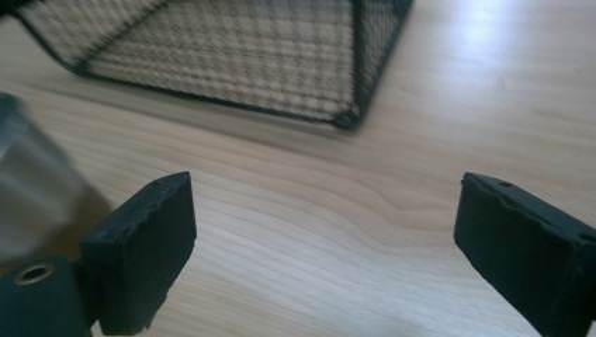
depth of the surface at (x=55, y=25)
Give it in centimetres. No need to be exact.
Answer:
I'd estimate 43 cm.
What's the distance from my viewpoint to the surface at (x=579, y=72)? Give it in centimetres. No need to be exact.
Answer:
Close to 23 cm.
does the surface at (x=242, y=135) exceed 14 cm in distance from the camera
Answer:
Yes
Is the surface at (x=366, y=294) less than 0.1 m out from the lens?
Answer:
No
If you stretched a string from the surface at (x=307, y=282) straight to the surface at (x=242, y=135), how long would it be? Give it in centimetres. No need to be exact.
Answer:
Close to 12 cm.
